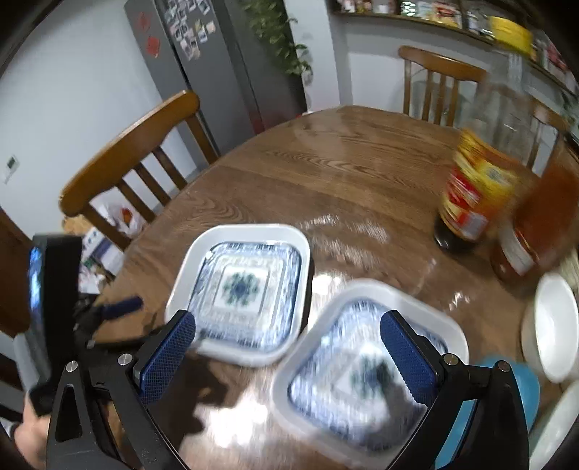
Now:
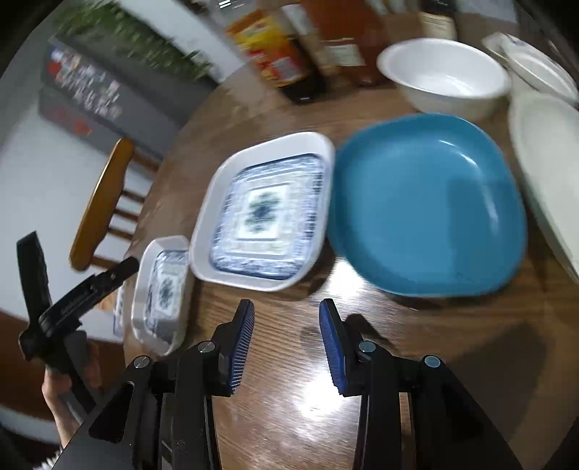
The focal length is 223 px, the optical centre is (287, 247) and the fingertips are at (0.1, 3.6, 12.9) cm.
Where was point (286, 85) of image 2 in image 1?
[454, 233]
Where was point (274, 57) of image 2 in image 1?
[479, 209]
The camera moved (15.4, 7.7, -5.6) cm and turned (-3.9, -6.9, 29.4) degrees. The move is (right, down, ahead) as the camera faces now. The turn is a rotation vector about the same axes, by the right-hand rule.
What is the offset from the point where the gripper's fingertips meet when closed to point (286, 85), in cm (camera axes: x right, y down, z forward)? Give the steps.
Same point in image 1: (454, 233)
Lens distortion: too large to triangulate
Depth ~ 20.7 cm
Right of the camera ~ -0.2 cm
Down from the camera ~ -18.6 cm
From the fingertips = (right, down, depth) - fingertips = (-0.2, -18.6, 20.7) - (0.1, 3.6, 12.9) = (-0.3, -22.2, 7.8) cm
Between the fingers? no
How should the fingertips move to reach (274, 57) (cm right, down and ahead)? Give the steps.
Same point in image 1: (479, 209)
Lens distortion: too large to triangulate
Depth ~ 16.9 cm
Right of the camera ~ -1.3 cm
Down from the camera ~ -19.7 cm
From the fingertips = (right, down, depth) - fingertips = (-1.3, -19.7, 16.9) - (0.1, 3.6, 12.9) = (-1.4, -23.3, 4.0) cm
Between the fingers? no
